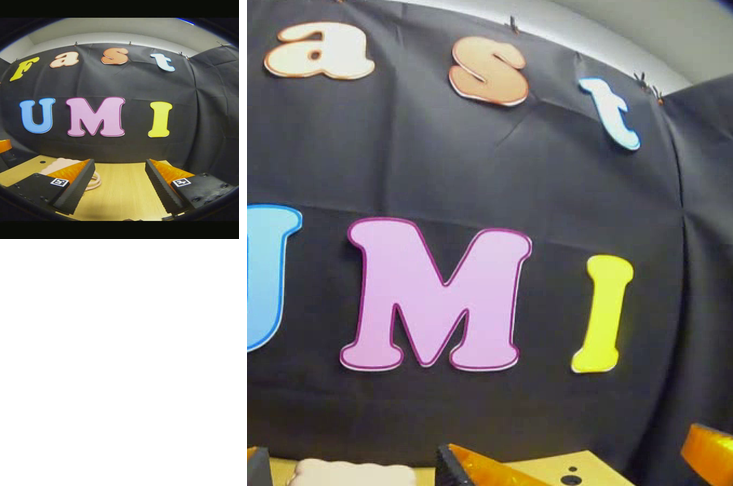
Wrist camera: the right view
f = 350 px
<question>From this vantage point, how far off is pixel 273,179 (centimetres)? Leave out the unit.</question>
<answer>54.3</answer>
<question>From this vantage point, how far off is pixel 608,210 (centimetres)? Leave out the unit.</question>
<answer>86.0</answer>
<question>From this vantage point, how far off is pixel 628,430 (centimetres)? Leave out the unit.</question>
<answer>82.4</answer>
